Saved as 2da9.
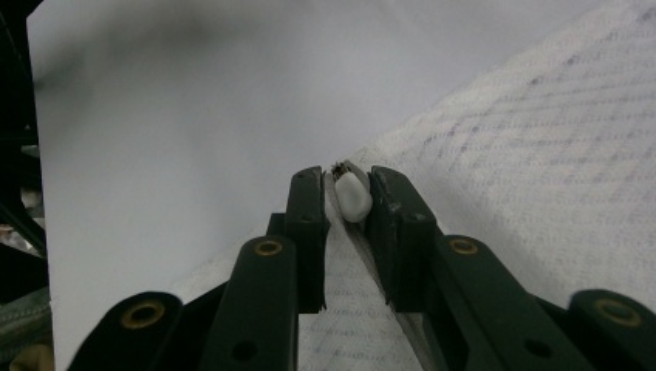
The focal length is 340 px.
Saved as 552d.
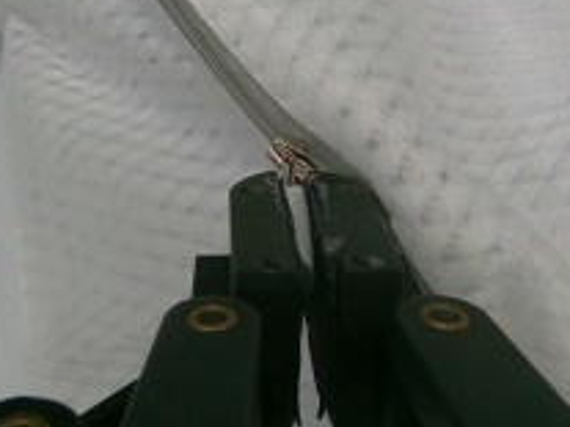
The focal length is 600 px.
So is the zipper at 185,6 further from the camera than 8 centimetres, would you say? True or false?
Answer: True
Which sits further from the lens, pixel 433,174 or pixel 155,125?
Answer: It would be pixel 155,125.
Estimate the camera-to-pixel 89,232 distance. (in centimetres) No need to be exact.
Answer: Close to 16 centimetres.
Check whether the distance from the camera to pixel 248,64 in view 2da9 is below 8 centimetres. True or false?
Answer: False
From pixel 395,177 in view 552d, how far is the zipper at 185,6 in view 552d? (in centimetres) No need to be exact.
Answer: About 5 centimetres apart.
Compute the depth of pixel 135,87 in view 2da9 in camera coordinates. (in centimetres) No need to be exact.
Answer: Around 19 centimetres.
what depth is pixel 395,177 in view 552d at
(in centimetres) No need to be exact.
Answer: About 10 centimetres from the camera.
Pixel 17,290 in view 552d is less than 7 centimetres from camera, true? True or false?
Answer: False
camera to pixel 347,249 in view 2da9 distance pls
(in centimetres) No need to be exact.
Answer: Close to 10 centimetres.
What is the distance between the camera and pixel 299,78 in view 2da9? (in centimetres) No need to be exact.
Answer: 15 centimetres.
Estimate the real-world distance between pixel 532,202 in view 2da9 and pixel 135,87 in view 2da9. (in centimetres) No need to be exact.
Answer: 20 centimetres
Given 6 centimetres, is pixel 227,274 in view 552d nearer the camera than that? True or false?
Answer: False
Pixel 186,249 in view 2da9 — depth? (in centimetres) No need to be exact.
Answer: 14 centimetres, roughly.
